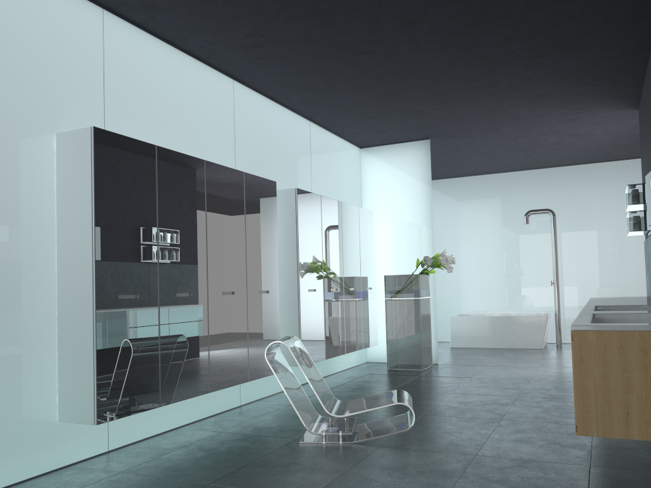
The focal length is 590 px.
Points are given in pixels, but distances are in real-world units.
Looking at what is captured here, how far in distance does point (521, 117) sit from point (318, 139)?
307 cm

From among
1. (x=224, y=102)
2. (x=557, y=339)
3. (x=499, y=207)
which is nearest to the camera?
(x=224, y=102)

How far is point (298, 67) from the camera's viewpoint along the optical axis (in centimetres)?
670

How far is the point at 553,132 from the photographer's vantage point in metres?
9.86

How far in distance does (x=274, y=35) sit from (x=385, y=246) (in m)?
5.12

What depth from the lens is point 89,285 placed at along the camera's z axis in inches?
173

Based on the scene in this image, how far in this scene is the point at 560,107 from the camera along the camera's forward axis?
27.8 feet

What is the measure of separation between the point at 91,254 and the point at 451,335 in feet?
30.4

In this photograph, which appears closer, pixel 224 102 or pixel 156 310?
pixel 156 310

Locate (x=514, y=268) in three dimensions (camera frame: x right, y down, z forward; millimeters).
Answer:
(4155, 538, 13023)

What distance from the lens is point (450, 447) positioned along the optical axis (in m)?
4.73

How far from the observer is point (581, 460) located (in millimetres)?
4270

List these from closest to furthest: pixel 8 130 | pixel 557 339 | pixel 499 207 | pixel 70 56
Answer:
pixel 8 130, pixel 70 56, pixel 557 339, pixel 499 207

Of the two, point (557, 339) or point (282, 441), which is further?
point (557, 339)

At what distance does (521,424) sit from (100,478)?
12.0 ft

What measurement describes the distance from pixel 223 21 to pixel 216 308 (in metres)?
2.68

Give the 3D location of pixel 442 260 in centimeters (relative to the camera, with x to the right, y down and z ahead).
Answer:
(178, 25, 905)

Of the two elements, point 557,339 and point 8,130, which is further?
point 557,339

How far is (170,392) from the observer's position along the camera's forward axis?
16.5 ft

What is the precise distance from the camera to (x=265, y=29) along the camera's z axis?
225 inches

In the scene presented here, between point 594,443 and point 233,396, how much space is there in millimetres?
3694

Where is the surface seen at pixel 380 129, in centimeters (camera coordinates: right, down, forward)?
(87, -180, 938)

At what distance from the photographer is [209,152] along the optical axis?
6.45 metres
